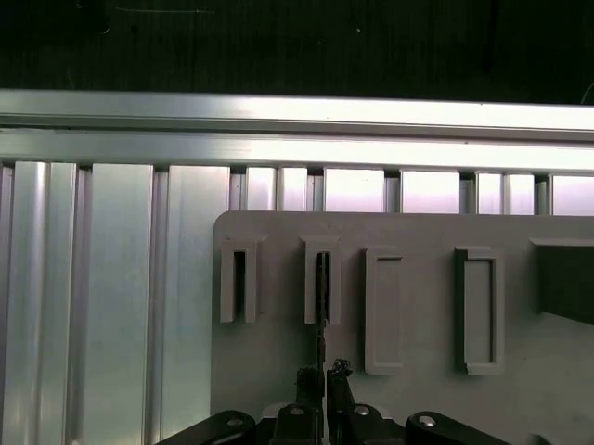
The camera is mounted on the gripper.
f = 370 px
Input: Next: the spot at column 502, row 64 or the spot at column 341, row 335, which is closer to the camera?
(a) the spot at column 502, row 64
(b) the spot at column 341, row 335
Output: b
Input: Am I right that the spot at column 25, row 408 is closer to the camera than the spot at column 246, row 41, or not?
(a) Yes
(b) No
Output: a
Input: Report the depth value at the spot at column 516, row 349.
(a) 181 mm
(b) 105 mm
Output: a
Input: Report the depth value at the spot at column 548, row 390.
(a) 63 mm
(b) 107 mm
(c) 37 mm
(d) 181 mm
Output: d
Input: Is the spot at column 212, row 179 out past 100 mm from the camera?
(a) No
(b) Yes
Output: b
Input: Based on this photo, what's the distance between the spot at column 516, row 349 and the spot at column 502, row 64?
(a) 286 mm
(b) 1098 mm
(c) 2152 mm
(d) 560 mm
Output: b
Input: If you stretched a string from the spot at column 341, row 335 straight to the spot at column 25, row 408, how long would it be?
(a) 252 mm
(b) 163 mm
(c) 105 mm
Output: b
